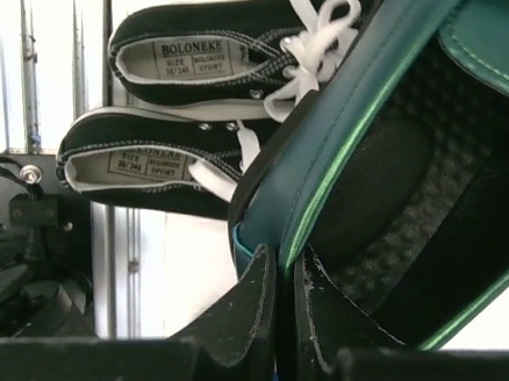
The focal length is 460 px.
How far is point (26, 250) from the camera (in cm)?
30.6
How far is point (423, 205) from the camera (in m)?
0.210
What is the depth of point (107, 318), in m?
0.348
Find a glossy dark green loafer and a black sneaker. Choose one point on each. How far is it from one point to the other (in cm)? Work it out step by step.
Glossy dark green loafer: at (504, 73), depth: about 12.3 cm
Black sneaker: at (223, 50), depth: about 25.9 cm
Difference in the image plane: about 11.0 cm
Depth difference = 25.9 - 12.3 = 13.6 cm
Straight-line distance = sqrt(difference in the image plane^2 + depth difference^2) = sqrt(11.0^2 + 13.6^2) = 17.5 cm
